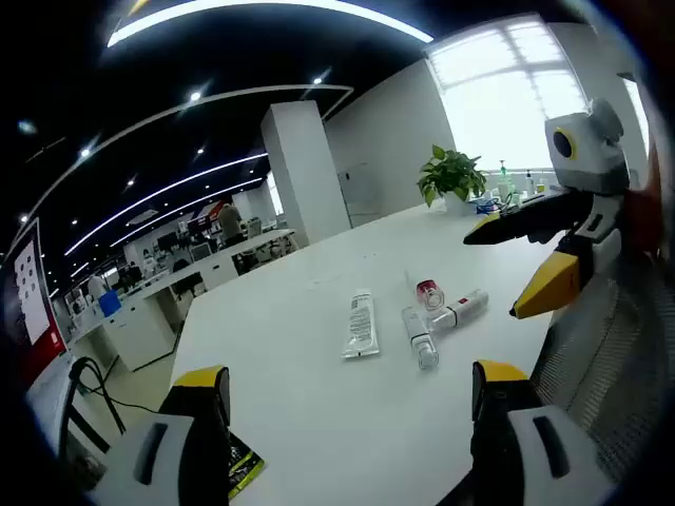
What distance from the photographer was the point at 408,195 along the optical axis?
9.671 feet

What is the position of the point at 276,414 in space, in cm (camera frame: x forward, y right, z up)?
(24.3, -9.7, -20.2)

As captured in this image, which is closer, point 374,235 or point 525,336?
point 525,336

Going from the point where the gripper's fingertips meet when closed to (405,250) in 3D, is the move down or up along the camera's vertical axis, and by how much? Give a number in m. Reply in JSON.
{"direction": "up", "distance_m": 0.104}

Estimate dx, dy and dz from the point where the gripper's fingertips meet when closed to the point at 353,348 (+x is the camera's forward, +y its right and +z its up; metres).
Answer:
(0.214, 0.012, -0.080)

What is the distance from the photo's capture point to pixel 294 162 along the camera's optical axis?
2.592 meters

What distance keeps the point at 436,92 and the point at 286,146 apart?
6.624ft

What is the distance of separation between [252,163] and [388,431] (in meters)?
5.931

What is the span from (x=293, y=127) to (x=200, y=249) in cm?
271.6

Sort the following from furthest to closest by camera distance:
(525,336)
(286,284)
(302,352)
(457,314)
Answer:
1. (286,284)
2. (302,352)
3. (457,314)
4. (525,336)

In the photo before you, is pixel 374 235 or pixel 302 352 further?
pixel 374 235

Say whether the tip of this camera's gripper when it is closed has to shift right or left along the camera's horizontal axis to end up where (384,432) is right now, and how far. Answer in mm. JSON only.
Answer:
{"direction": "right", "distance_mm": 42}

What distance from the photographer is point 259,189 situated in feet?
16.877

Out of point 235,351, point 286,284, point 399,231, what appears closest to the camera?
point 235,351

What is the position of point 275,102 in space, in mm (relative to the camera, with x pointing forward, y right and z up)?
(2604, -1107, 2512)

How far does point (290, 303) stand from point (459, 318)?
1.399ft

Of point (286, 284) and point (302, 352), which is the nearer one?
point (302, 352)

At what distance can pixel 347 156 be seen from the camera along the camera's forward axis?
354.9 centimetres

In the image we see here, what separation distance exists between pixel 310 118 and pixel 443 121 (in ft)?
5.791

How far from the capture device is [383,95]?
2.470 meters

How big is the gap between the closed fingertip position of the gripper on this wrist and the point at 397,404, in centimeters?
16.1

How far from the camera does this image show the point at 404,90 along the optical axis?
7.212 ft

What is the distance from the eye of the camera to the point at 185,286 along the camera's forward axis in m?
2.730

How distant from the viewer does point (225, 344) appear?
0.452 meters

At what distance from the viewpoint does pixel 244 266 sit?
13.178 feet

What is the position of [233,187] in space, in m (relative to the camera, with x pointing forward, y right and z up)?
(5.076, -3.028, 2.103)

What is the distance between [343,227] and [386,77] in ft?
7.769
